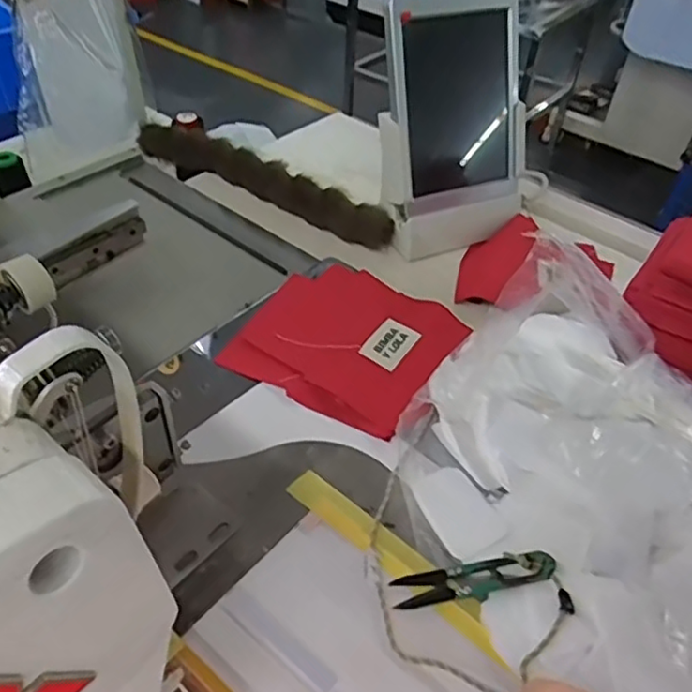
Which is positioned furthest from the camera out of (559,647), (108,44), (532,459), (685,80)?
(685,80)

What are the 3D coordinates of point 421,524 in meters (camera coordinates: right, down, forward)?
(0.052, 0.122, 0.434)

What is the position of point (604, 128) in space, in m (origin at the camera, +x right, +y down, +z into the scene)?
(1.015, -0.853, 2.489)

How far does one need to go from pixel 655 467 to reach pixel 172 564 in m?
0.32

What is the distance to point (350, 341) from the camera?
54.6 centimetres

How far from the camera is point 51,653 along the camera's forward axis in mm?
168

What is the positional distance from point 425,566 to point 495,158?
466 millimetres

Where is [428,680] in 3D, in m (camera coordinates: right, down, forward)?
(0.047, 0.193, 0.366)

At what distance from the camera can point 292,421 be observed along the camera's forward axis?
49.4 cm

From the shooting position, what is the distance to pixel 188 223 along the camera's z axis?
0.68 m

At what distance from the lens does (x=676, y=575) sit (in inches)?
15.97

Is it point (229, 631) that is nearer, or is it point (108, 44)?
point (229, 631)

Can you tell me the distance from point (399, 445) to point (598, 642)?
180 millimetres

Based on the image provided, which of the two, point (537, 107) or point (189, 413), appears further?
point (537, 107)

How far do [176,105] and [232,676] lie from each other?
8.517ft

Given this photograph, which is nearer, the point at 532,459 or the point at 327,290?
the point at 532,459

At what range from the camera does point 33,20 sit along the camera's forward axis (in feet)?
2.65

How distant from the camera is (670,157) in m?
2.43

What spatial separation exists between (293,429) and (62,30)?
2.209 ft

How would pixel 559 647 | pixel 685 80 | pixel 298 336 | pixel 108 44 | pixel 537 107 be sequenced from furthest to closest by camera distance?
pixel 537 107
pixel 685 80
pixel 108 44
pixel 298 336
pixel 559 647

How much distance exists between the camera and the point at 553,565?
1.335 feet

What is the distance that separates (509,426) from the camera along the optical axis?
1.520ft

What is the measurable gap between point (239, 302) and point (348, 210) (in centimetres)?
17.1
